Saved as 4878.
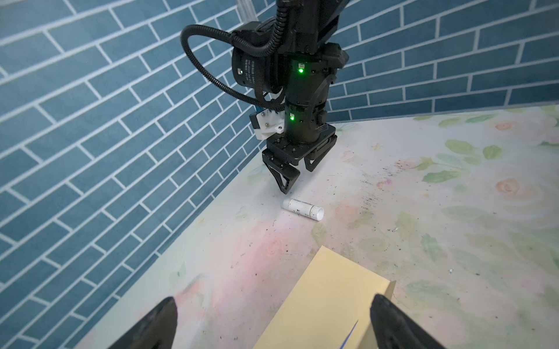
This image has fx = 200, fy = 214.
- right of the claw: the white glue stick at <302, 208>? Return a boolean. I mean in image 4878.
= true
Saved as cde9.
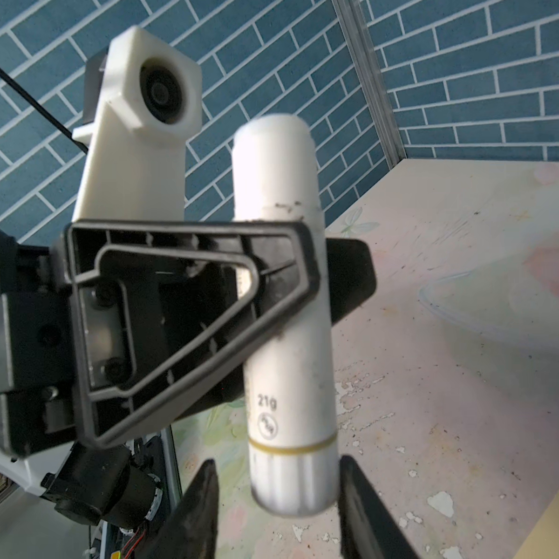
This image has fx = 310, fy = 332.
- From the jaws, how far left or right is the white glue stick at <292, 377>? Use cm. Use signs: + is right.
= 0.6
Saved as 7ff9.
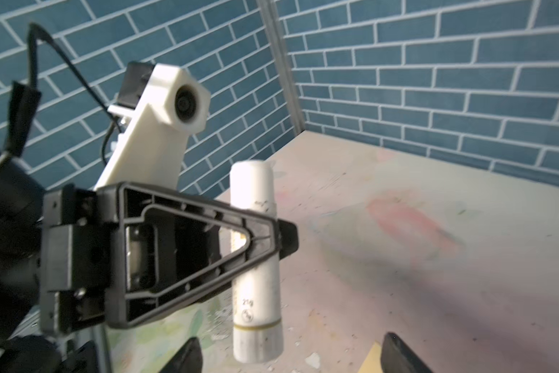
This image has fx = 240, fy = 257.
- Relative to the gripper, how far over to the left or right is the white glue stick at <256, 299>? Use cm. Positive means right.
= -1.4
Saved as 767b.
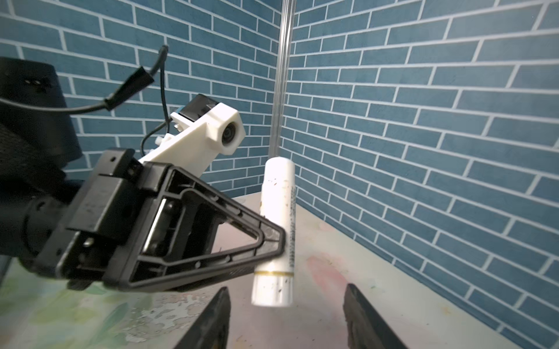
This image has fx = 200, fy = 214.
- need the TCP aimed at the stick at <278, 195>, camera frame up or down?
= up
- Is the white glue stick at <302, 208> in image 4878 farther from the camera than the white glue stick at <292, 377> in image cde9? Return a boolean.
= true
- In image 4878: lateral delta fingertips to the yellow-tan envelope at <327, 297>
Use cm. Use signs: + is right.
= 8.3
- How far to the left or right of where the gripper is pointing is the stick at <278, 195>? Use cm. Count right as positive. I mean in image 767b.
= -0.2
